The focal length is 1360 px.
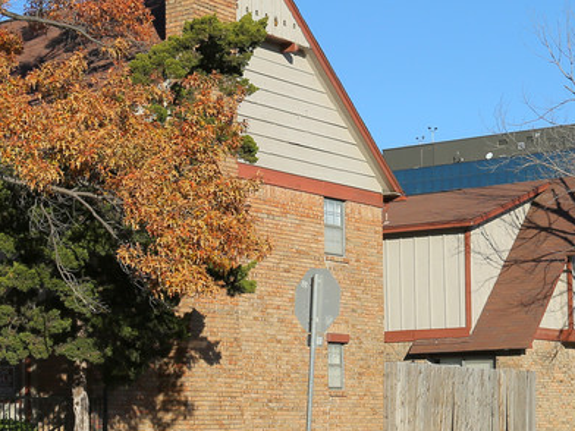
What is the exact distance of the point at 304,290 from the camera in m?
17.7

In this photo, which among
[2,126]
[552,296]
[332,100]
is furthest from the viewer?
[552,296]

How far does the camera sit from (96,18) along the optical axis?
24.4 metres

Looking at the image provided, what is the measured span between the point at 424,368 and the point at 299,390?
16.0ft

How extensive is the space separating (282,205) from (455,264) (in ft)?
31.7

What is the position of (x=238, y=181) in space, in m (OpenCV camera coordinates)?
(-0.75, -0.52, 20.61)

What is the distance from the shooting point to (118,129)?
19.2 m

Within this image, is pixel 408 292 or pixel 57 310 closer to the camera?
pixel 57 310

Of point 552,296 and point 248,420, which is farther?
point 552,296

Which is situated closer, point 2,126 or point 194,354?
point 2,126

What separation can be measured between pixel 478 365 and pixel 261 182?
10999 mm

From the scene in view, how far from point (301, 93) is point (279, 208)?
8.84ft

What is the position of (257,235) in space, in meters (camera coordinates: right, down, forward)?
(-0.46, 0.30, 20.62)

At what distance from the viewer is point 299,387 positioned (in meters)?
26.7

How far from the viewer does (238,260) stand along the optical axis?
67.9 feet

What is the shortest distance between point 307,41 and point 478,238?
9.53 m

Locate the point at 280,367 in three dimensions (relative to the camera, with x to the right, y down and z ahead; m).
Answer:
(-0.13, 2.92, 26.16)

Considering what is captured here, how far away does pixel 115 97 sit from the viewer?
66.8 feet

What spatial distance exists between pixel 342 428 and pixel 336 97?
275 inches

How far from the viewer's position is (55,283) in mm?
21360

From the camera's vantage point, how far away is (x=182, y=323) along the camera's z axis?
74.1ft

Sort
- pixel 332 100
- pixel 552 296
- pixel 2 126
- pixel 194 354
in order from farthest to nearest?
pixel 552 296, pixel 332 100, pixel 194 354, pixel 2 126

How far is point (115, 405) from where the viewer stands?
24422mm
